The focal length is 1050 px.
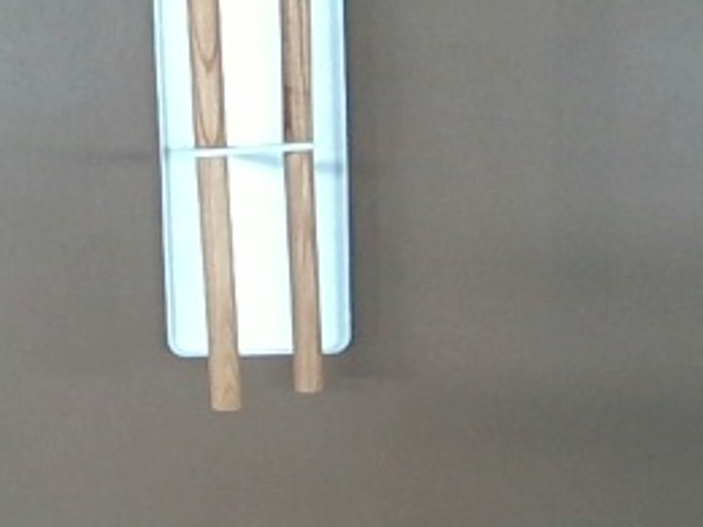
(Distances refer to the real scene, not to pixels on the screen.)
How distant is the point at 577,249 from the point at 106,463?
0.303m

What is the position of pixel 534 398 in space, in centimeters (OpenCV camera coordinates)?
(10.5, 7.9, 62.6)

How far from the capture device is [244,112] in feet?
1.938

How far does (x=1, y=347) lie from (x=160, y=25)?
210 mm

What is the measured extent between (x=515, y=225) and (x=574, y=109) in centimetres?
7.3

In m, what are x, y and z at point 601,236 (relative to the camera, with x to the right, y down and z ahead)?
(0.141, -0.015, 0.617)

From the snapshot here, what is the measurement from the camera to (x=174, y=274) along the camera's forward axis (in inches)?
23.64

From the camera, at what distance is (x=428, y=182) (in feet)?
1.993

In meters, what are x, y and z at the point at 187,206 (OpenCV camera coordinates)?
(-0.095, -0.032, 0.596)

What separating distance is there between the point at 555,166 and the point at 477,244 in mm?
62

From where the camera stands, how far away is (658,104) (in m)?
0.610

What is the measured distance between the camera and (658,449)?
63.4 centimetres

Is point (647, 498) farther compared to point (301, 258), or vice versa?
point (647, 498)

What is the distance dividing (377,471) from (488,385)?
0.083 meters

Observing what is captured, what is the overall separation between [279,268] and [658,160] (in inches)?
8.87

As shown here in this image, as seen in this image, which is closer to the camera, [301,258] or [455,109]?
[301,258]

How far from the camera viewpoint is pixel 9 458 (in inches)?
24.09

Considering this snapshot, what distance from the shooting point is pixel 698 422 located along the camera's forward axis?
634 millimetres

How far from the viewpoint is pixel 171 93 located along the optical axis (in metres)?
0.587

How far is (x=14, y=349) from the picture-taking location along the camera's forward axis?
0.604 metres
